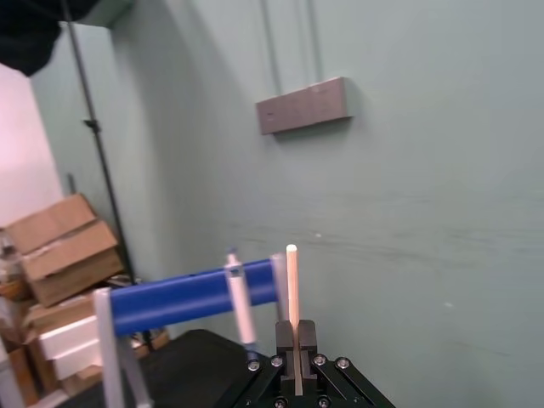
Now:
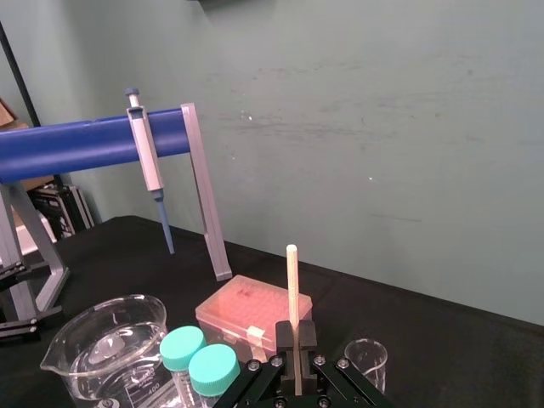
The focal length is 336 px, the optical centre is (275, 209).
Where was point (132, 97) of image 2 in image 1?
[231, 255]
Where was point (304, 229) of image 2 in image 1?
[377, 348]
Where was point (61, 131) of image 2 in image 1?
[169, 286]
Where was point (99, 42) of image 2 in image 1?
[179, 159]
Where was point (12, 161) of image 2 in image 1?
[127, 315]
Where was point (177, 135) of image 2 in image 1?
[266, 285]
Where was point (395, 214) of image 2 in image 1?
[481, 346]
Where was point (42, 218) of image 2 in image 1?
hidden
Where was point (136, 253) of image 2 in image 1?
[216, 383]
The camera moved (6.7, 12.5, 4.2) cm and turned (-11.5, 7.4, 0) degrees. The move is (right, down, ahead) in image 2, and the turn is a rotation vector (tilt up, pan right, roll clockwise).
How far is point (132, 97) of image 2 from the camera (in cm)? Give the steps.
Match in image 1: (231, 255)
Lens distortion: small
Without the rotation = (231, 255) rotated by (11.5, -7.4, 0) degrees = (186, 187)
Parallax in y = 187 - 97 = 90 px
Pixels from centre = 187 - 209 = -22 px
Depth = (focal length * move down - pixels from centre * move ahead) / parallax = (336 * 12.5 - (-22) * 4.2) / 90 = (4200 - (-92.4)) / 90 = 4292.4 / 90 = 47.7 cm
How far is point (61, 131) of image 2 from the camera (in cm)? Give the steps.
Match in image 1: (169, 286)
Lens distortion: small
Without the rotation = (169, 286) rotated by (11.5, -7.4, 0) degrees = (122, 219)
Parallax in y = 219 - 131 = 88 px
Pixels from centre = 219 - 209 = 10 px
Depth = (focal length * move down - pixels from centre * move ahead) / parallax = (336 * 12.5 - 10 * 4.2) / 88 = (4200 - 42) / 88 = 4158 / 88 = 47.2 cm
